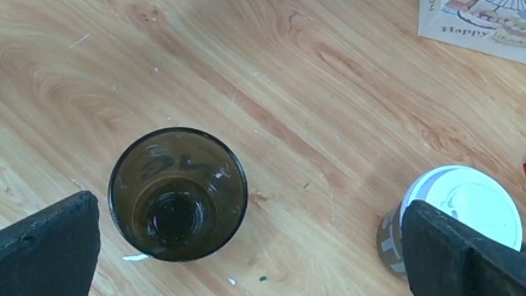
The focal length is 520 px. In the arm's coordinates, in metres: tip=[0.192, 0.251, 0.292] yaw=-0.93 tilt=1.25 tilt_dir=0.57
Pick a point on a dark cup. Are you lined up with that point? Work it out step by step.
Dark cup: at (177, 186)
Where the gripper would land if lowered straight down: (193, 289)
Error right in the image ≈ -0.017 m
Error up in the image ≈ 0.080 m
Image right, in the arm's axes = (cos(yaw), sin(yaw)) = (cos(-0.93), sin(-0.93)) = (0.598, -0.802)
Image up, in the arm's axes = (-sin(yaw), cos(yaw)) = (0.802, 0.598)
Move = error right · image right + error up · image up = -0.017 · (0.598, -0.802) + 0.080 · (0.802, 0.598) = (0.054, 0.061) m
Goal = tip + move = (0.192, 0.251) + (0.054, 0.061) = (0.246, 0.312) m
Length of the move = √(0.054² + 0.061²) = 0.081 m
Lined up (within 0.02 m)? 0.081 ≥ 0.02, so no
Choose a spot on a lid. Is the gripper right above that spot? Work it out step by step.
Lid: at (461, 190)
Where the gripper would land if lowered straight down: (193, 289)
Error right in the image ≈ 0.180 m
Error up in the image ≈ 0.062 m
Image right, in the arm's axes = (cos(yaw), sin(yaw)) = (cos(-0.93), sin(-0.93)) = (0.598, -0.802)
Image up, in the arm's axes = (-sin(yaw), cos(yaw)) = (0.802, 0.598)
Move = error right · image right + error up · image up = 0.180 · (0.598, -0.802) + 0.062 · (0.802, 0.598) = (0.157, -0.107) m
Goal = tip + move = (0.192, 0.251) + (0.157, -0.107) = (0.349, 0.144) m
Length of the move = √(0.157² + (-0.107)²) = 0.190 m
Lined up (within 0.02 m)? 0.190 ≥ 0.02, so no
